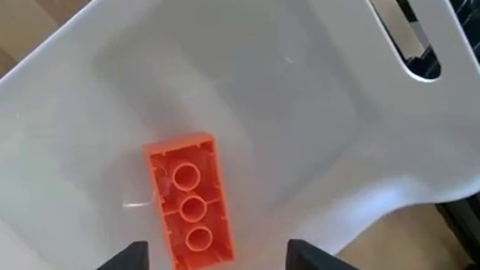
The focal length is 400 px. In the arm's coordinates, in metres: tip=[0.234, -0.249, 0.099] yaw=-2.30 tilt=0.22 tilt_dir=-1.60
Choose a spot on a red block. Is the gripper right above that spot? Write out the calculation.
Red block: pixel (191, 203)
Spot straight below the gripper: (177, 189)
Error right in the picture ≈ 0.008 m
Error up in the picture ≈ -0.008 m
Picture right, in the arm's axes = (cos(yaw), sin(yaw)) = (cos(-2.30), sin(-2.30)) = (-0.666, -0.746)
Picture up, in the arm's axes = (-sin(yaw), cos(yaw)) = (0.746, -0.666)
Move = error right × picture right + error up × picture up = 0.008 × (-0.666, -0.746) + (-0.008) × (0.746, -0.666) = (-0.011, -0.001) m
Target = tip + move = (0.234, -0.249) + (-0.011, -0.001) = (0.223, -0.250) m
Distance to move = √((-0.011)² + (-0.001)²) = 0.011 m
Lined up (within 0.02 m)? 0.011 < 0.02, so yes
